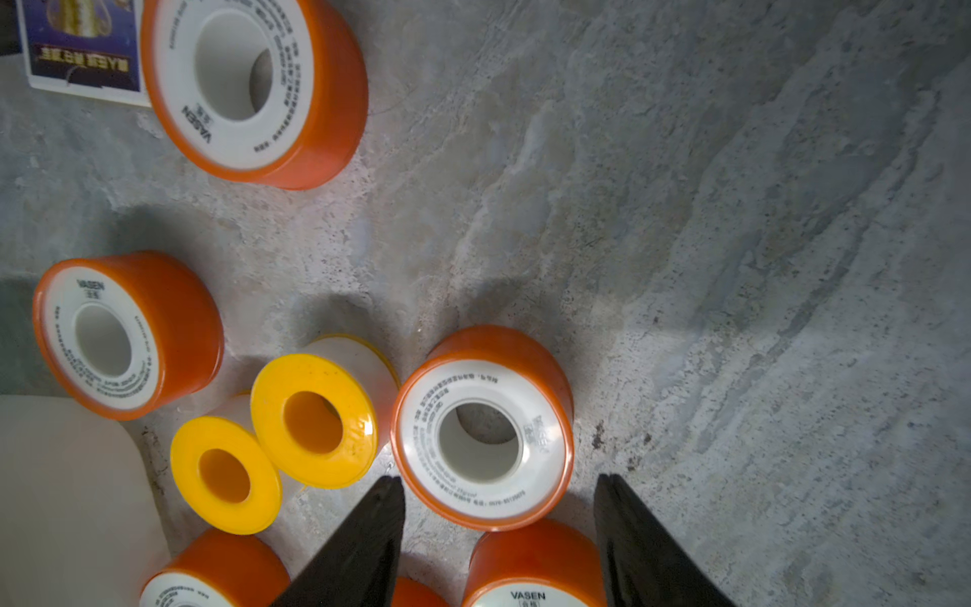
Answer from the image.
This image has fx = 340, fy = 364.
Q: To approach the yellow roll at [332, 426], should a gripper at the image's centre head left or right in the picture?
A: left
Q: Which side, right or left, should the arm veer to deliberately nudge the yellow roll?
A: left
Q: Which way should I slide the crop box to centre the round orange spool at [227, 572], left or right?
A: left
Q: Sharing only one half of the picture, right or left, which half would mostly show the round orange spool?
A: left
